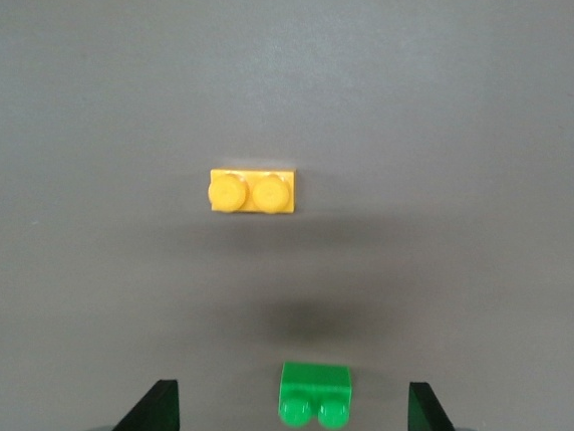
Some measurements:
<question>Which way does the yellow block at <252, 191> have to go in the picture to reach the green brick at <314, 395>? Up or down?</question>
<answer>Down.</answer>
<question>Does the green brick at <314, 395> measure wider than 0.04 metres?</question>
<answer>Yes.</answer>
